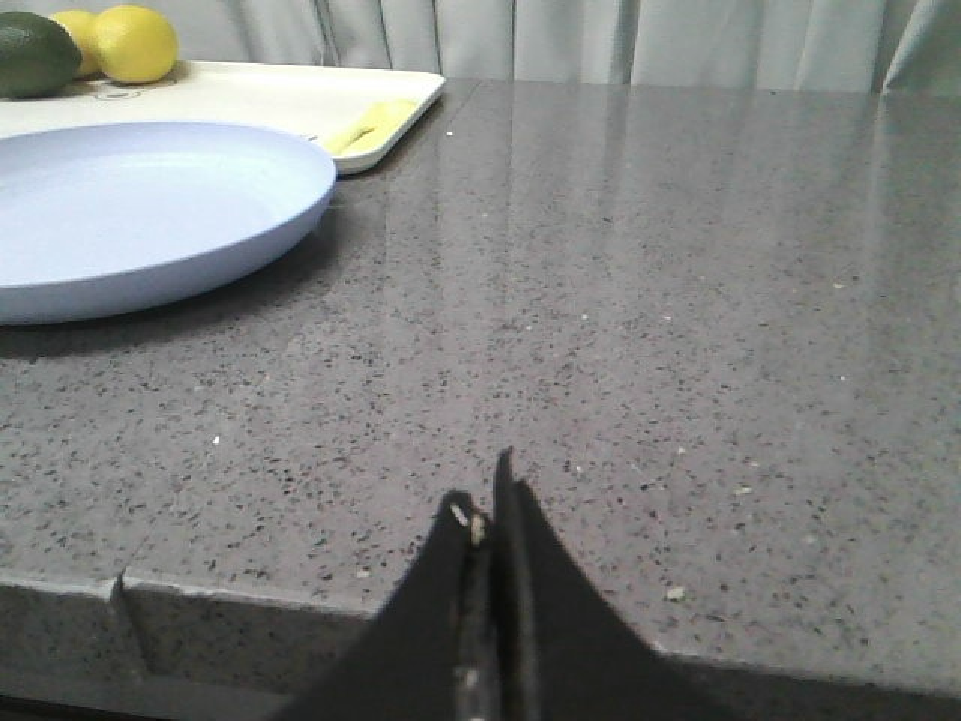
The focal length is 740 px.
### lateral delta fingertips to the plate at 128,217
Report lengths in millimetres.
Should be 188 mm to the left.

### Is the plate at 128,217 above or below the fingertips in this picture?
In the picture, the plate at 128,217 is above the fingertips.

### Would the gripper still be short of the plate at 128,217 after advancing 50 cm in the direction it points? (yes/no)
no

